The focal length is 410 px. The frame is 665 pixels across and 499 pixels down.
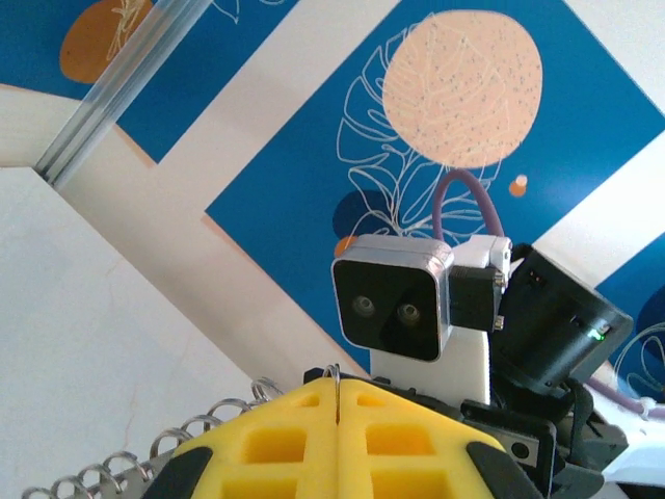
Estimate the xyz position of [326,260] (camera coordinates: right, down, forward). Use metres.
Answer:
(-0.011, 0.020, 0.693)

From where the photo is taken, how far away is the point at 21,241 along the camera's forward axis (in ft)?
1.698

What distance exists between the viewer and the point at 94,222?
0.717 m

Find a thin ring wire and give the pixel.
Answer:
[337,387]

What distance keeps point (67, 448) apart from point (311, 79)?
22.27 inches

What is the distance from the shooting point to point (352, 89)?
2.094 ft

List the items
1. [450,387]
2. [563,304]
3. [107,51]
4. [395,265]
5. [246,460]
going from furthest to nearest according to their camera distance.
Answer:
[107,51], [563,304], [450,387], [395,265], [246,460]

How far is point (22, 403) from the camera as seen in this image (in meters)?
0.379

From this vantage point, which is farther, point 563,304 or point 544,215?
point 544,215

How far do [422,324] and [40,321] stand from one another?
47.7cm

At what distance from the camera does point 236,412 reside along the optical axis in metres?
0.586

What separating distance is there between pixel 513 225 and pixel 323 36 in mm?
421

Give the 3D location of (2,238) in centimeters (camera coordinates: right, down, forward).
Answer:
(-40.7, -1.3, 49.8)

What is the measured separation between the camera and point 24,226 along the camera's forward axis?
541mm

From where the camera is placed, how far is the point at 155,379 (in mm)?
520

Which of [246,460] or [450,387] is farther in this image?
[450,387]

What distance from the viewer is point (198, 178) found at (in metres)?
0.687

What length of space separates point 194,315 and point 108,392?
0.280 meters
